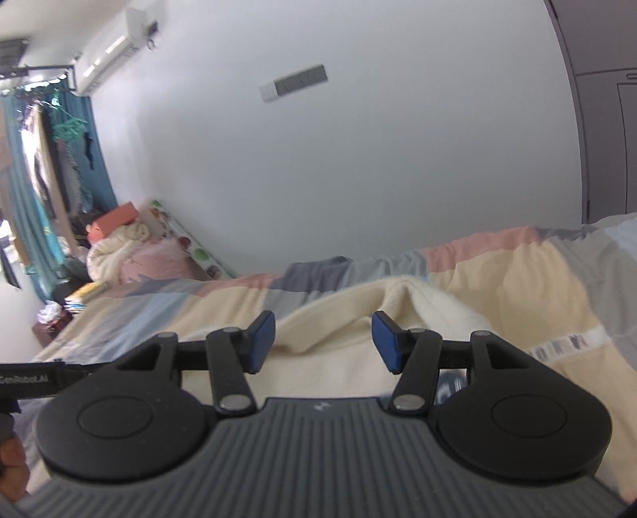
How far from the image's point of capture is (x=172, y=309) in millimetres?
622

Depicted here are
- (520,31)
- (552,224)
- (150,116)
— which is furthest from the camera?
(150,116)

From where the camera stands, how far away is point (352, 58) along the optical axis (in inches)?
46.98

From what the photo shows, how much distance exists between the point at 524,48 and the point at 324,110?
1.078 meters

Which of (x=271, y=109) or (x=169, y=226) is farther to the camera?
(x=169, y=226)

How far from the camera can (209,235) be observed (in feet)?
5.907

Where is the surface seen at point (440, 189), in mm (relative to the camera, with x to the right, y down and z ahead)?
(571, -262, 1341)

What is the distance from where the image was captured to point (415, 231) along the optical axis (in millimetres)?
1455

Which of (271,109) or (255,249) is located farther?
(255,249)

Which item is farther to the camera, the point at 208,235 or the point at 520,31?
the point at 208,235

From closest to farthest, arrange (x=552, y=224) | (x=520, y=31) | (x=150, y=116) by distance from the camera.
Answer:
(x=520, y=31) → (x=552, y=224) → (x=150, y=116)

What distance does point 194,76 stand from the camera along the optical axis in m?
1.395

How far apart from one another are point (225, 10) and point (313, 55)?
0.626 meters

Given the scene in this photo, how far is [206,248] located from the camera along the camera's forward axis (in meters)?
1.846

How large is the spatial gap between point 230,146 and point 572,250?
1.578 meters

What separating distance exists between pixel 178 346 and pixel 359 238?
1.488m

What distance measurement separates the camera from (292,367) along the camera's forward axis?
348mm

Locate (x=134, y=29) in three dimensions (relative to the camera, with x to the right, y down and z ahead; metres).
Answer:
(-1.193, -1.363, 1.218)

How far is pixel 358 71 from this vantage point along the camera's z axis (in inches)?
47.76

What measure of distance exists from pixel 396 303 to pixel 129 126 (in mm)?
2115

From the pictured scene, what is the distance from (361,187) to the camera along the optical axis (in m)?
1.440

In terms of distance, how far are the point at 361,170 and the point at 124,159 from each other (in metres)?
1.682

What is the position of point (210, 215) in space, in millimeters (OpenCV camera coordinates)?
(-687, -174, 1736)
